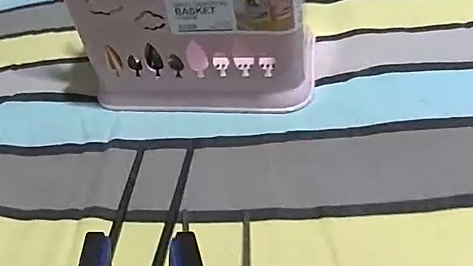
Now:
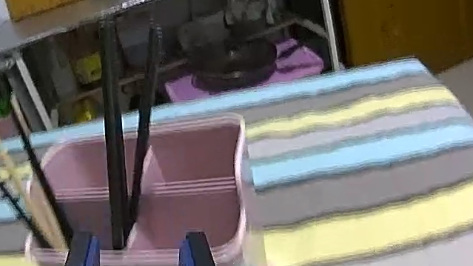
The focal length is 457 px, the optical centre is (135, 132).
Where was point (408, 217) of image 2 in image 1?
[447, 4]
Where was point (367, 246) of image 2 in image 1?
[408, 21]
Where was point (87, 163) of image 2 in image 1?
out of view
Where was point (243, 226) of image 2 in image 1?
out of view
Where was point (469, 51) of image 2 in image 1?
out of view
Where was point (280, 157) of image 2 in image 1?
out of view
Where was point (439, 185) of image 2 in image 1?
out of view
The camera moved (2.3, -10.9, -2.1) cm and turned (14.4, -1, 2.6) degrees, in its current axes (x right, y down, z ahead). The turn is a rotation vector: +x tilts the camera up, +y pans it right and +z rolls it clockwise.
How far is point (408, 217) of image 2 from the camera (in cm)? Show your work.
Same point in image 1: (447, 4)
Lens distortion: too large to triangulate
Estimated depth ≈ 32.7 cm
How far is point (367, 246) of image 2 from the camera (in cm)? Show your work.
Same point in image 1: (408, 21)
Lens distortion: too large to triangulate
Estimated depth ≈ 32.4 cm
